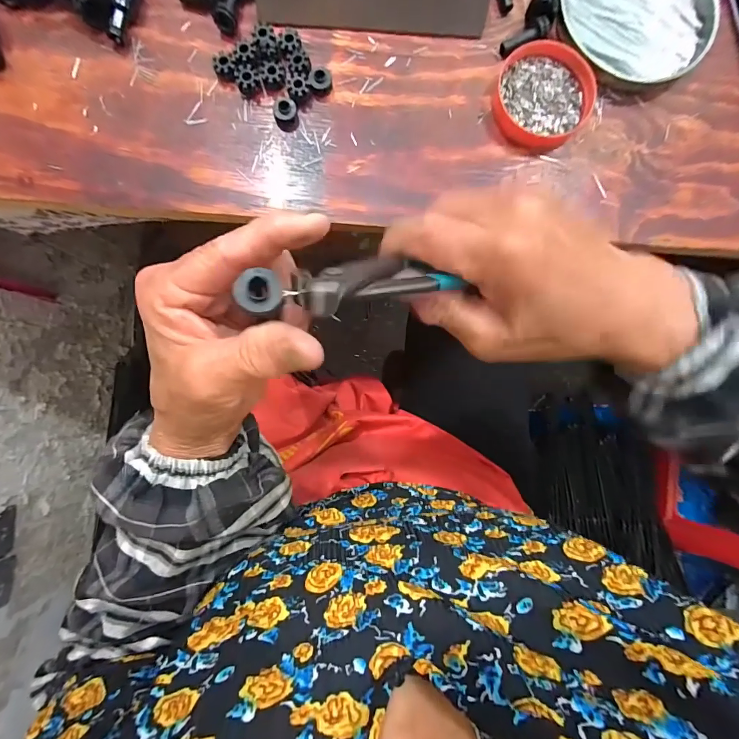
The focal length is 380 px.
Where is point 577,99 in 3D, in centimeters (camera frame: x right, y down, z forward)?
(17.7, -23.0, 32.0)

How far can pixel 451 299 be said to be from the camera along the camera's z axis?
0.602ft

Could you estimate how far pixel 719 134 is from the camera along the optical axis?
33.1 centimetres

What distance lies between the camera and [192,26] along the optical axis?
1.024 ft

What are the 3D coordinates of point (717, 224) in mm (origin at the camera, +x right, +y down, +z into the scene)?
(304, -127, 329)

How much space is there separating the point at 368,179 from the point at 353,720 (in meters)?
0.340

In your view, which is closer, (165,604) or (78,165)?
(165,604)

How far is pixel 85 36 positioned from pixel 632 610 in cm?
54.2

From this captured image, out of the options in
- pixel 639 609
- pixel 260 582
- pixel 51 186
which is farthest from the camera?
pixel 51 186

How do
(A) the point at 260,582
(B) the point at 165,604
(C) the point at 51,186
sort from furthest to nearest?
(C) the point at 51,186 → (B) the point at 165,604 → (A) the point at 260,582

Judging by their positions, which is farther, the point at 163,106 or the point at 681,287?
the point at 163,106

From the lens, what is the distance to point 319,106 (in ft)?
1.031

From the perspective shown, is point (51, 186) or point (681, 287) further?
point (51, 186)

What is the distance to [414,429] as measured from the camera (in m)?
0.443

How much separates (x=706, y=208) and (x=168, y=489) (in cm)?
47.4

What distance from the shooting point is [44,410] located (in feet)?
2.521

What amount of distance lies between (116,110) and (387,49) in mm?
230

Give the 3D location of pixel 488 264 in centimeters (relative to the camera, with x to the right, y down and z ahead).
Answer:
(5.0, -4.4, 15.8)

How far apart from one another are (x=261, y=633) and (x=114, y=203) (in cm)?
32.4

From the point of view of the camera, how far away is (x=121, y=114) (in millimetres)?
306

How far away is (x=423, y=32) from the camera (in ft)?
1.082

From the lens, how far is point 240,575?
0.220 meters

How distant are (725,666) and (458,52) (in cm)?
43.1
